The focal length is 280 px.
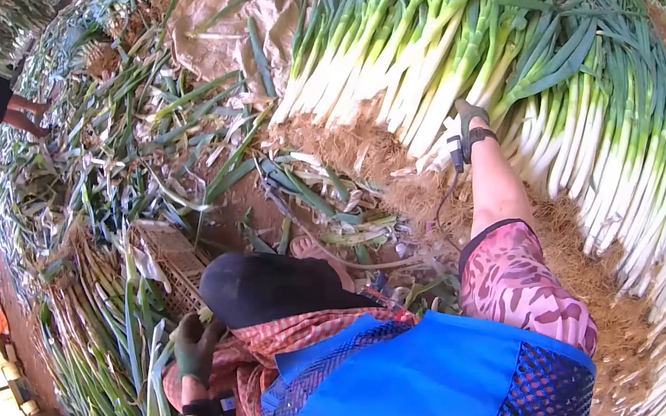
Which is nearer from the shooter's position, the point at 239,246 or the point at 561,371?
the point at 561,371

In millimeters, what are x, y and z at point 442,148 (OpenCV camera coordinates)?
(247, -136, 577)

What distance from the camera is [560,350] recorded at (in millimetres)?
115

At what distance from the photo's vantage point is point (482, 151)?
408 millimetres

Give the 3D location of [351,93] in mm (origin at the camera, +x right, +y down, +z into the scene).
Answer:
(53, -323, 725)

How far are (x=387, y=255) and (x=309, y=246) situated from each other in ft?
0.851

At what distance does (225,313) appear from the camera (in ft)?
1.476

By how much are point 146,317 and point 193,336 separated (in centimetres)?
30.6

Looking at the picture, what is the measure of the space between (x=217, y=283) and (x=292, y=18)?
1.097 m

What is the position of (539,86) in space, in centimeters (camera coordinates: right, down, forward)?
(53.7, -32.3, 51.2)

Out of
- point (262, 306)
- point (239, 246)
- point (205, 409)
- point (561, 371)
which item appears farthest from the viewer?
point (239, 246)

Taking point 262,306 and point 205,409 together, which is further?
point 262,306

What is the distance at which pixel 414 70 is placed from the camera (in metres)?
0.623

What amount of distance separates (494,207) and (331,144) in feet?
1.599

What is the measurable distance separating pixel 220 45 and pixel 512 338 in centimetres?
127.9

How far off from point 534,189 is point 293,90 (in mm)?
803

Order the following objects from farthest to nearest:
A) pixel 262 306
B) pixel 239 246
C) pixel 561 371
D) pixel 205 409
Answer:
pixel 239 246
pixel 262 306
pixel 205 409
pixel 561 371

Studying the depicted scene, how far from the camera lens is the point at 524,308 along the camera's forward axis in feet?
0.513

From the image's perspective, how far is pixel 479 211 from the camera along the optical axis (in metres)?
0.346

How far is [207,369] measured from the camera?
14.46 inches

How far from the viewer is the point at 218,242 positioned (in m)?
0.903

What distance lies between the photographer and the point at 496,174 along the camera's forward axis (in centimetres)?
34.6
